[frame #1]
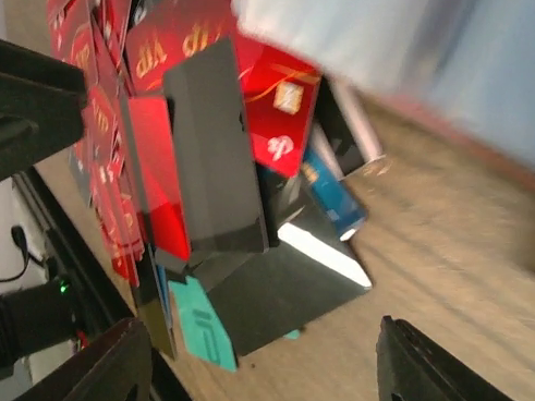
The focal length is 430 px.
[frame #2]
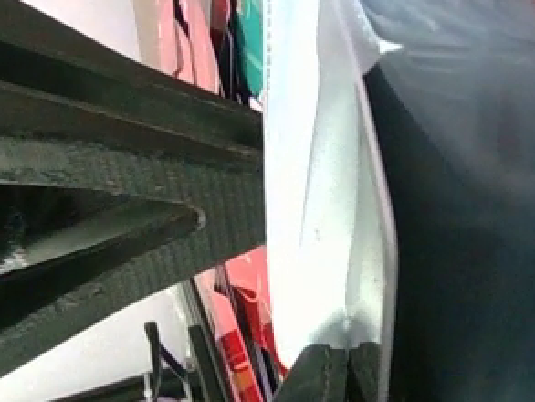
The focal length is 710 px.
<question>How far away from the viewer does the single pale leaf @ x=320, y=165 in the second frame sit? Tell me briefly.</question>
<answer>Maybe 10.8 cm.</answer>
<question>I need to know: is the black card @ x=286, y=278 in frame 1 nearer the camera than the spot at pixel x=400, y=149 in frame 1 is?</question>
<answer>no</answer>
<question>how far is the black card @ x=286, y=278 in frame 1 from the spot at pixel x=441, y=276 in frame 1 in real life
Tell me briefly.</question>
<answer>My estimate is 6.1 cm.</answer>
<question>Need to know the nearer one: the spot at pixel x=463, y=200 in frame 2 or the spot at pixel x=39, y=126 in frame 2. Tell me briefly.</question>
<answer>The spot at pixel x=463, y=200 in frame 2 is closer to the camera.</answer>
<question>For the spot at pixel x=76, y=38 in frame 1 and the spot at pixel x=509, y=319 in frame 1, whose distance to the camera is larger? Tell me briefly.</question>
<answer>It would be the spot at pixel x=76, y=38 in frame 1.</answer>
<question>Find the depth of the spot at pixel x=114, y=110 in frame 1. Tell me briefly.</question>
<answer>About 23.8 cm.</answer>
